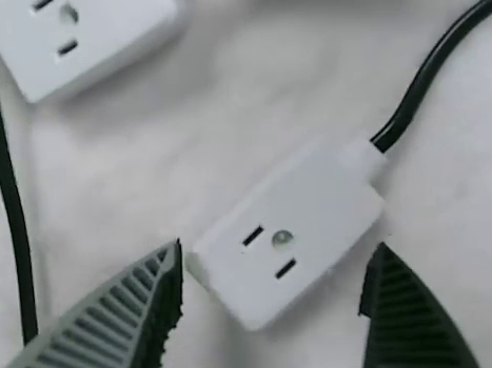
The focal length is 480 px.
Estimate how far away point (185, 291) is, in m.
0.148
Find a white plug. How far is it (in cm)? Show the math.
Location: (262, 257)
Endpoints: (218, 298), (376, 151)
Apparent size = sqrt((376 - 218)**2 + (298 - 151)**2) = 216 px
Real size ~ 5.6 cm
Depth = focal length * real size / apparent size = 480 * 5.6 / 216 = 12.4 cm
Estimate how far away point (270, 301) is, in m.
0.124
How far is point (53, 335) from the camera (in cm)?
9.5
